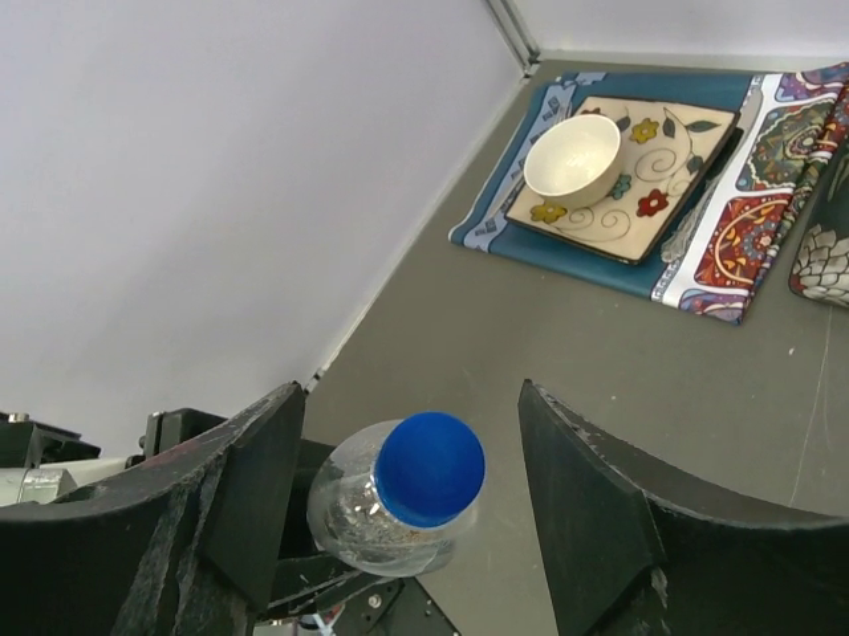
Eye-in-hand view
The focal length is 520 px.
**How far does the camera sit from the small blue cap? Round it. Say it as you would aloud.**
Six inches.

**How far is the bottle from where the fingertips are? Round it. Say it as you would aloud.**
One inch.

